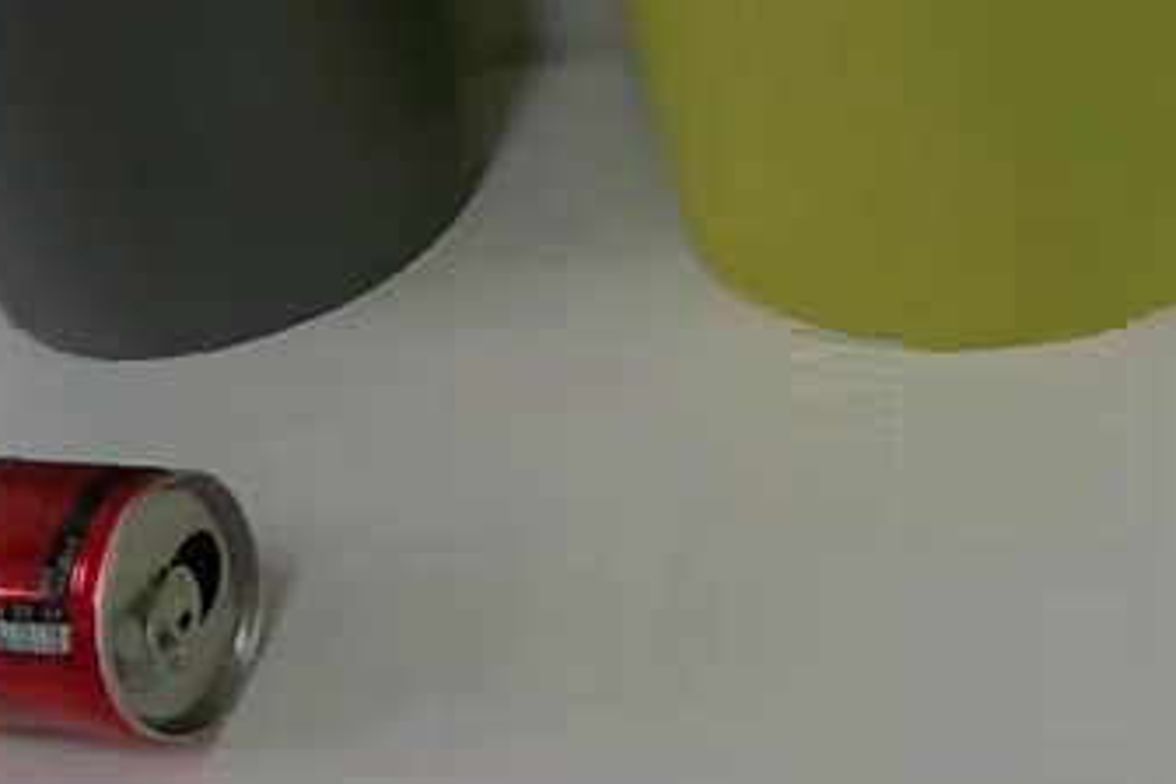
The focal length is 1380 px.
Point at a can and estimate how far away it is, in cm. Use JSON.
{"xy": [19, 596], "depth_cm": 24.4}
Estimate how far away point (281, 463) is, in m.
0.336
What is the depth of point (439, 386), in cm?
34.8
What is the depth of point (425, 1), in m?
0.375
